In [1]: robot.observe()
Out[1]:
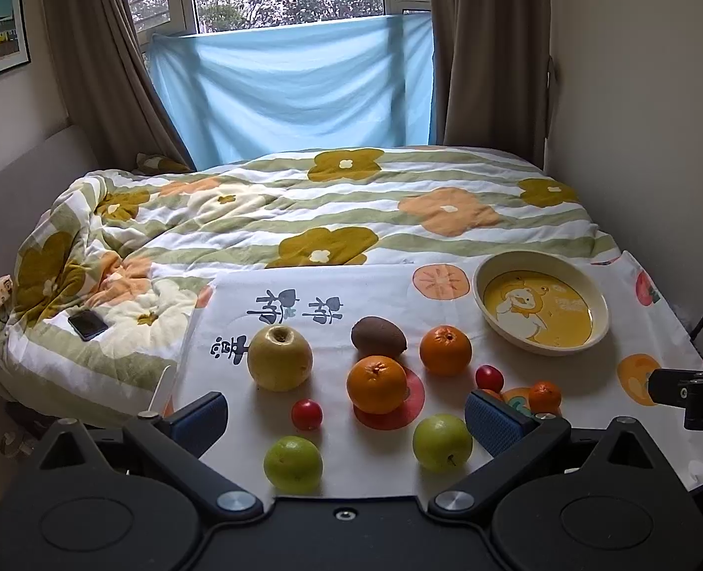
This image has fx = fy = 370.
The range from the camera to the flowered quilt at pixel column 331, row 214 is 107.1 centimetres.
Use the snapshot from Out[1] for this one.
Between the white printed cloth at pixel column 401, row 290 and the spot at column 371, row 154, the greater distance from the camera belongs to the spot at column 371, row 154.
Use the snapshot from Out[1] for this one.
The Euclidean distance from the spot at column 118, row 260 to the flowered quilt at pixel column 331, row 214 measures 68.3 centimetres.
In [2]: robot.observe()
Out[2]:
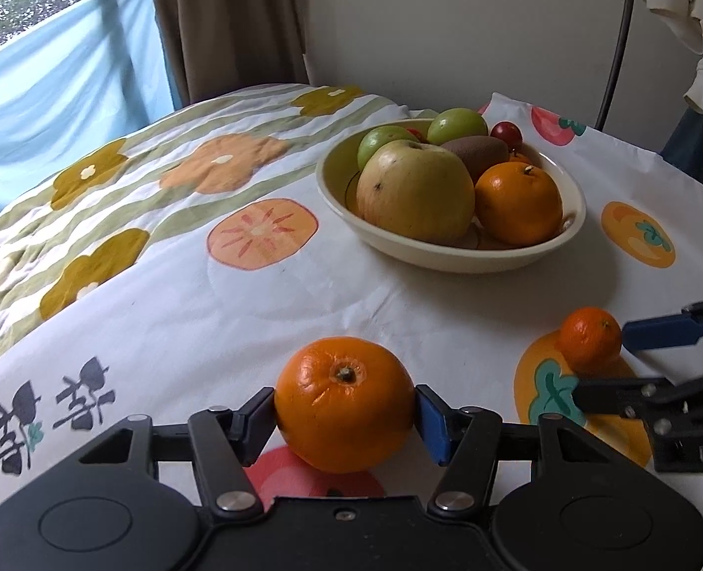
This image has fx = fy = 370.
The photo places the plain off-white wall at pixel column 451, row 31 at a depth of 80.9 centimetres.
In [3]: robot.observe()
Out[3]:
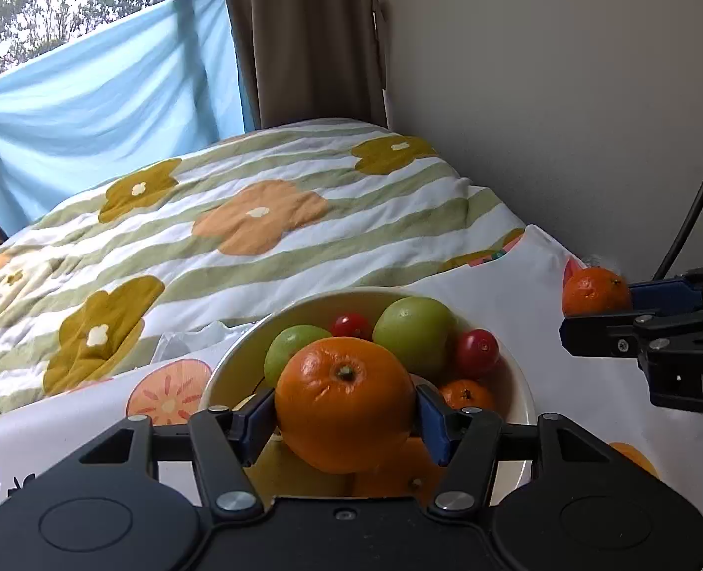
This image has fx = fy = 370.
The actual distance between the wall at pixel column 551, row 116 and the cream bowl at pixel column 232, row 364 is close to 82.9 centimetres.
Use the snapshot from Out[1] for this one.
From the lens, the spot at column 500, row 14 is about 114.4 centimetres away.
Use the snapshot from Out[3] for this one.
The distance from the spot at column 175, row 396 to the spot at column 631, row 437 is 34.5 centimetres.
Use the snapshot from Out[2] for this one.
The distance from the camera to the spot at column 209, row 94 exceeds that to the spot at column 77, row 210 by 50.6 centimetres.
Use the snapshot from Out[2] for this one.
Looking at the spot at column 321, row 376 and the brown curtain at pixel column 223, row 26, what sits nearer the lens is the spot at column 321, row 376.
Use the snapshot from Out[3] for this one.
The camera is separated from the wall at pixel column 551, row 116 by 69.3 centimetres.
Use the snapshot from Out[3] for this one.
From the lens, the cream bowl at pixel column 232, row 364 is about 23.4 centimetres away.
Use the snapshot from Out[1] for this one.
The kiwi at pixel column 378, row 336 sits 41.9 centimetres from the camera.
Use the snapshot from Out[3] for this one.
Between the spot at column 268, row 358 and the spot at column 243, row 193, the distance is 71.8 centimetres.
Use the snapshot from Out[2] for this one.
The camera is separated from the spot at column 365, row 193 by 21.7 centimetres.
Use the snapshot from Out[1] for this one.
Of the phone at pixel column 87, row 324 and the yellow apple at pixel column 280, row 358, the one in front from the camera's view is the yellow apple.
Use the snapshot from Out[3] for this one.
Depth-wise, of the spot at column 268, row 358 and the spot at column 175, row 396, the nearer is the spot at column 268, row 358.
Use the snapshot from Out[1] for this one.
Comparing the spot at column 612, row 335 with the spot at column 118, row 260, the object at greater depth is the spot at column 118, row 260.
